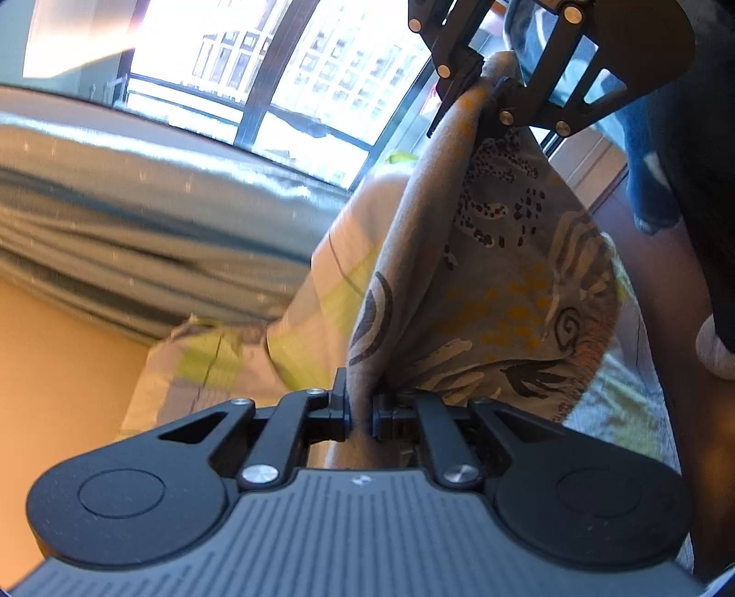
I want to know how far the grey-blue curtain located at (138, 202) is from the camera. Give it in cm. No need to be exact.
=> approx. 56 cm
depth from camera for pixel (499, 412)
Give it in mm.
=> approx. 82 mm
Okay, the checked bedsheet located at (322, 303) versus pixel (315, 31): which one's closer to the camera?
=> the checked bedsheet located at (322, 303)
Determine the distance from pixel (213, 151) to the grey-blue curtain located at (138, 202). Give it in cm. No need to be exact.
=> approx. 20 cm
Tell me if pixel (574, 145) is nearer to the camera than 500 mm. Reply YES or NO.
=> NO
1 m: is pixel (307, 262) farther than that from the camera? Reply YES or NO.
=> NO
